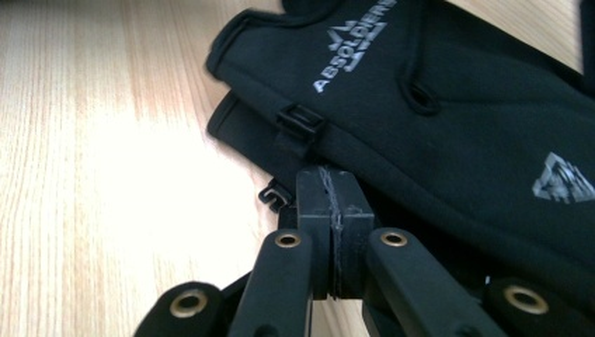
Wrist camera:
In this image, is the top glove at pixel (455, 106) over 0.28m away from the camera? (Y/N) N
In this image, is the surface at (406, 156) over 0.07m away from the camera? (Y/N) Y
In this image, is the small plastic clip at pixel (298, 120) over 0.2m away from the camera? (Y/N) N
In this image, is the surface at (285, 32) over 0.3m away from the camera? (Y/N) N
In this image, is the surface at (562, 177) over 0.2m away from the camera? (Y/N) N
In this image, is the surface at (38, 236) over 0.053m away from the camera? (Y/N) Y
